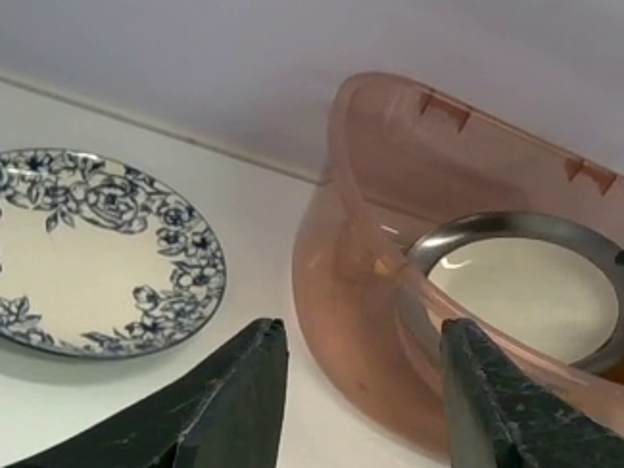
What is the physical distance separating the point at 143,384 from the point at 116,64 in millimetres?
346

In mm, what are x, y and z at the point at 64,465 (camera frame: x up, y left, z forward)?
(-24, 25, 79)

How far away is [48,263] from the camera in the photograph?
0.578 metres

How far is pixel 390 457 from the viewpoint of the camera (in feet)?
1.886

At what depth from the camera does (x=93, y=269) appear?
591mm

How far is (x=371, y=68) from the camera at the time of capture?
752 millimetres

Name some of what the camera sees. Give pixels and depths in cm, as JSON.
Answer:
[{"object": "bin", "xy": [354, 286], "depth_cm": 54.6}]

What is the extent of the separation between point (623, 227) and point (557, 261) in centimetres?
13.8

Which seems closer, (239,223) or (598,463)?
(598,463)

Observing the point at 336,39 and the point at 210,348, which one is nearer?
the point at 210,348

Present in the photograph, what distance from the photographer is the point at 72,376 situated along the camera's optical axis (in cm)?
52.1

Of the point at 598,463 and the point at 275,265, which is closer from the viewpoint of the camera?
the point at 598,463

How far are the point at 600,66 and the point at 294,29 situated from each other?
0.316 m

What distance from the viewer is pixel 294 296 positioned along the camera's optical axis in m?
0.643

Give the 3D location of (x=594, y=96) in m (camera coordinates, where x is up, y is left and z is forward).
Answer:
(0.147, -0.301, 0.776)

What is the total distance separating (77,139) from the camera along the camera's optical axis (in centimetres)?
70.7

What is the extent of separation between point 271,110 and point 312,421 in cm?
34.4

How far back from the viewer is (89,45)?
0.732 metres
